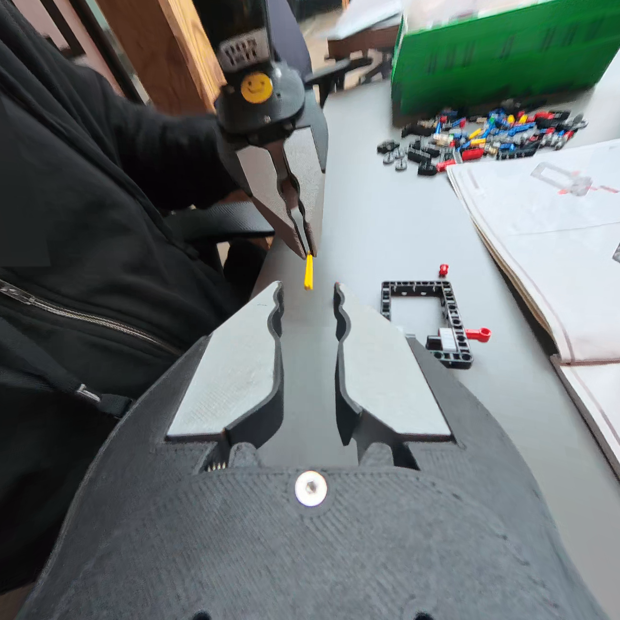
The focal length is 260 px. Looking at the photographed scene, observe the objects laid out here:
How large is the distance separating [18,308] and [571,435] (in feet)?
1.16

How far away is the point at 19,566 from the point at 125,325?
0.590 feet

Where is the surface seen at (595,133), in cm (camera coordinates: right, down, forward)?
(34.0, -21.1, 31.0)

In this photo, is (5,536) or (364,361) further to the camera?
(5,536)

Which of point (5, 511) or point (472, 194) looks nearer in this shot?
point (5, 511)

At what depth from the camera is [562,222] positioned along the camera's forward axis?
0.24 meters

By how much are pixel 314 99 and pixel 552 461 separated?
29.5 centimetres

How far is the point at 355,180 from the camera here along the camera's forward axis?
36.0 cm

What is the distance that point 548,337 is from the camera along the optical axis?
18.4cm

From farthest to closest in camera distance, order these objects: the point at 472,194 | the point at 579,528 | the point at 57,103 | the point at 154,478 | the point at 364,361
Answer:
1. the point at 472,194
2. the point at 57,103
3. the point at 579,528
4. the point at 364,361
5. the point at 154,478

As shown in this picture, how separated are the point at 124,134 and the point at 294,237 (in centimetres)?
28.2

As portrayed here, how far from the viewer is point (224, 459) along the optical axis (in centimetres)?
6.5

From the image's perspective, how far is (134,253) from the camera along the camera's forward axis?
0.24 metres

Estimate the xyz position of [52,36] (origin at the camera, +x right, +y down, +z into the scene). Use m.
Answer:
(-0.450, -0.478, 0.456)

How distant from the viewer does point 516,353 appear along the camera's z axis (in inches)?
7.18

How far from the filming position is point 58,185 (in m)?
0.20

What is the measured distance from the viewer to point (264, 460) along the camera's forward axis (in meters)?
0.18
